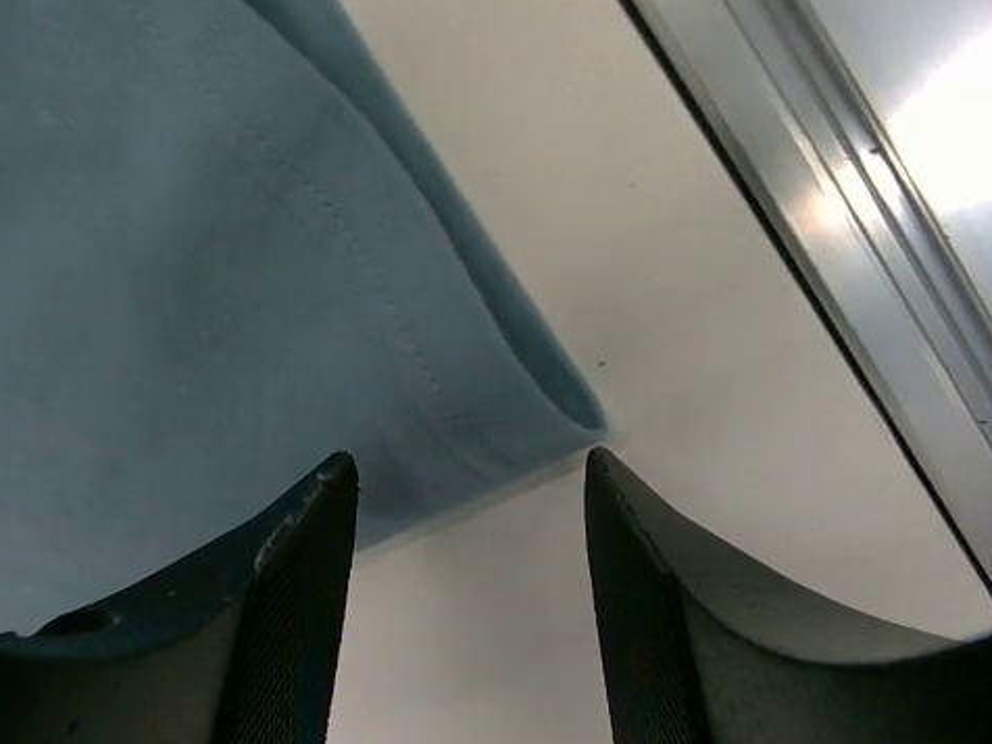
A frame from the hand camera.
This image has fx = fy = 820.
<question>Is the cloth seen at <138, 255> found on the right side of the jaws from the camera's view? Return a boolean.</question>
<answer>false</answer>
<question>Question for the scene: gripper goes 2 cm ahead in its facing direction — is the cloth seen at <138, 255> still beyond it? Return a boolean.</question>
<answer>true</answer>
